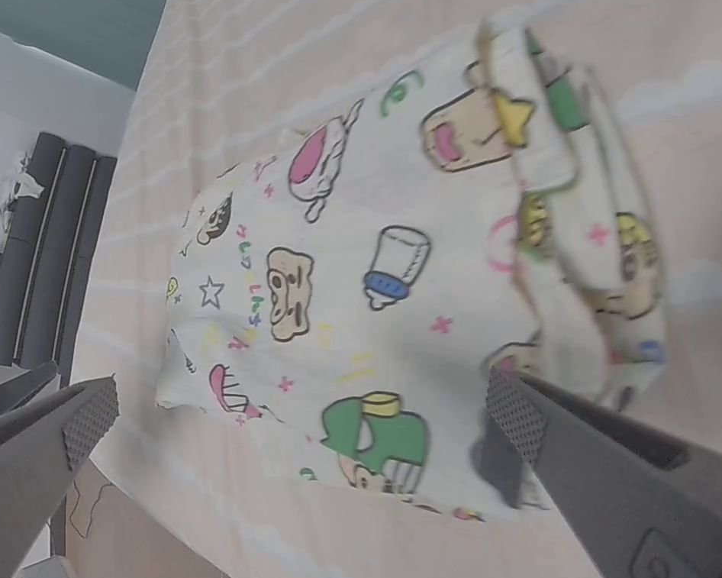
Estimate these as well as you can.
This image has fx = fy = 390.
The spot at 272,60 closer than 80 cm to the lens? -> Yes.
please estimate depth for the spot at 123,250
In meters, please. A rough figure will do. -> 0.51
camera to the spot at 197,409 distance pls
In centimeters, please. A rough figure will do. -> 31
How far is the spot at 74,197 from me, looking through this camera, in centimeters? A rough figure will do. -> 165
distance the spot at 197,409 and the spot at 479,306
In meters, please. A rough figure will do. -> 0.26
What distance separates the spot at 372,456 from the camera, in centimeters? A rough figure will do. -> 15
